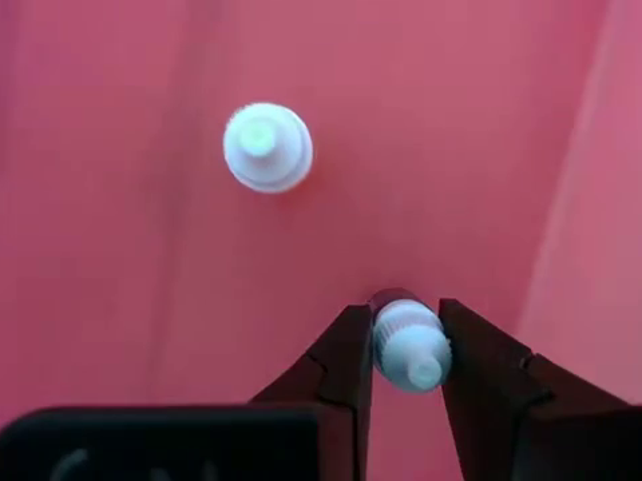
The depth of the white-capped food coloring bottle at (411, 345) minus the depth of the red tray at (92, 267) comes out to -4 cm.
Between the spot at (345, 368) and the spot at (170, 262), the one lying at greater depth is the spot at (170, 262).
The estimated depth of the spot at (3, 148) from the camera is 12 cm.
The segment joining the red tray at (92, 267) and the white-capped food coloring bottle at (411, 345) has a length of 9 cm.
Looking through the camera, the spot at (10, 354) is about 13 cm away.
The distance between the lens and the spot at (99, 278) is 13 cm.
